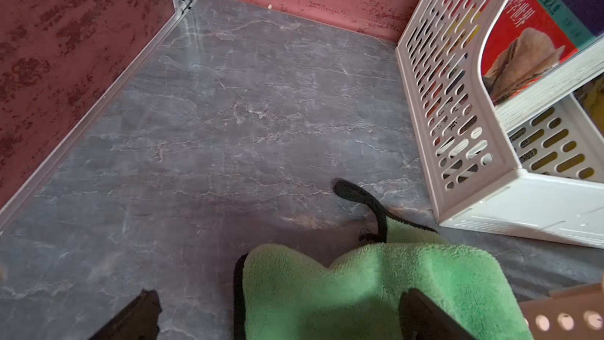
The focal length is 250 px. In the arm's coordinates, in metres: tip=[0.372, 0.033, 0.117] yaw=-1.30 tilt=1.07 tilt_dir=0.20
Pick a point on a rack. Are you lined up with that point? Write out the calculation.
Rack: at (549, 205)
Where the gripper would land, going straight down: (266, 317)
Offset right in the picture ≈ 0.209 m
Offset up in the picture ≈ 0.065 m
Picture right, in the arm's axes = (cos(yaw), sin(yaw)) = (cos(-1.30), sin(-1.30)) = (0.267, -0.964)
Picture up, in the arm's axes = (-sin(yaw), cos(yaw)) = (0.964, 0.267)
Move = offset right × picture right + offset up × picture up = 0.209 × (0.267, -0.964) + 0.065 × (0.964, 0.267) = (0.118, -0.184) m
New position = tip + move = (0.372, 0.033) + (0.118, -0.184) = (0.490, -0.151) m
Distance to move = √(0.118² + (-0.184)²) = 0.219 m
Lined up (within 0.02 m)? 0.219 ≥ 0.02, so no
